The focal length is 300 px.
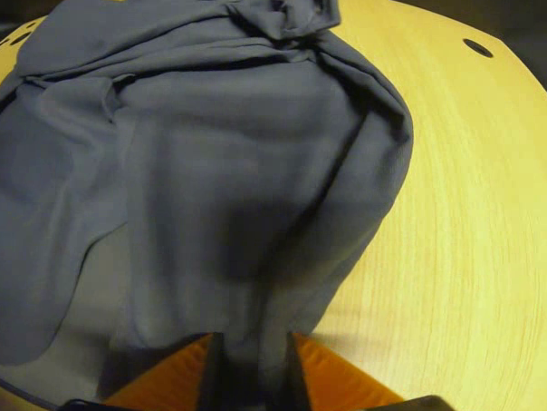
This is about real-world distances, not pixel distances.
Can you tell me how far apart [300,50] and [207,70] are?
83 millimetres

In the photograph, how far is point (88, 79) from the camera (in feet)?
0.57

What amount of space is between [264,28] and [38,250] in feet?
0.81

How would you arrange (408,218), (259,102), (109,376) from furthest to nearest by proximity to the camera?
(259,102) > (408,218) > (109,376)

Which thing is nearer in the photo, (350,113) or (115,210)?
(115,210)

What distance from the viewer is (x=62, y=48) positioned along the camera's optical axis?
183 millimetres

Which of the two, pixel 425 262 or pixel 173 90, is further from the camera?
pixel 173 90

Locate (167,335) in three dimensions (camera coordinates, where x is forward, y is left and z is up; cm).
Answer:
(12.9, 5.3, -7.6)

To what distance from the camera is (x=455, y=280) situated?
0.15 m

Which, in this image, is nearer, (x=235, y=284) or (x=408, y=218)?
(x=235, y=284)

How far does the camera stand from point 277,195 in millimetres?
165

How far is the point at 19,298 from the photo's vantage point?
120 mm

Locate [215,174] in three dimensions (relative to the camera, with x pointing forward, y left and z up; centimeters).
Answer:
(16.7, 3.4, 2.1)

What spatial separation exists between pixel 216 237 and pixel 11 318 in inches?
5.96

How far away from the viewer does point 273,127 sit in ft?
0.62

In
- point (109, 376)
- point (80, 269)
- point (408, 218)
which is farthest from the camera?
point (408, 218)

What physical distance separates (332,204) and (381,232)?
0.04m

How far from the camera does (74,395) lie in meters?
0.10

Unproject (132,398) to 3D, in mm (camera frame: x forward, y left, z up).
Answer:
(71, 47, -76)

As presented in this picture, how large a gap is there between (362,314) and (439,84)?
26.6cm

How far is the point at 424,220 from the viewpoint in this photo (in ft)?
0.56

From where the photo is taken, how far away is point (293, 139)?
0.19 m

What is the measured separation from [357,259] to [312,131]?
0.10 metres
